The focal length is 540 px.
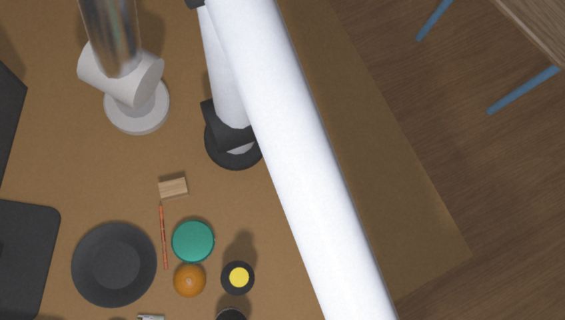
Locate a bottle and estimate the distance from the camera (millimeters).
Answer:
[237,278], 837 millimeters

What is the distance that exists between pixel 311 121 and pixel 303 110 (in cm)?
1.5

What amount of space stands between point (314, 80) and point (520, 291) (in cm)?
118.5

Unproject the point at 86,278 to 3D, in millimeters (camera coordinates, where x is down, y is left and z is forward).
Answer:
(226, 374, 1021)

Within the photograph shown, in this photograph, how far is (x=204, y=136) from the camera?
108.6 cm

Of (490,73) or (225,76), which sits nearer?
(225,76)

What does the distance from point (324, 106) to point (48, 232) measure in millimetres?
613

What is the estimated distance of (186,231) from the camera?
1.038m

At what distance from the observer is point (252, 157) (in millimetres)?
1085

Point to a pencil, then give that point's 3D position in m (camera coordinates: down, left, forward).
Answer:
(163, 236), at (0.151, 0.235, 1.057)

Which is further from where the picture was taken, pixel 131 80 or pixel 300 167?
pixel 131 80

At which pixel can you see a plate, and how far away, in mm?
(114, 265), 1039 mm

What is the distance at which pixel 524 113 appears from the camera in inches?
78.71

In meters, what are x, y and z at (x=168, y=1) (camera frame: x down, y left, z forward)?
(-0.350, 0.252, 1.180)

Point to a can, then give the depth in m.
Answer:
(192, 241), 1.034 m

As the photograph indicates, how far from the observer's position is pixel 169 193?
1037 millimetres

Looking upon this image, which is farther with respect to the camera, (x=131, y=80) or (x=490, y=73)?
(x=490, y=73)

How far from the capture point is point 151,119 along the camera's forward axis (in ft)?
3.545

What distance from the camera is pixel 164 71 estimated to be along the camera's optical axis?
1.143 metres

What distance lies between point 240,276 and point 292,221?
0.292m

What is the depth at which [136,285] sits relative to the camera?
102.9 cm
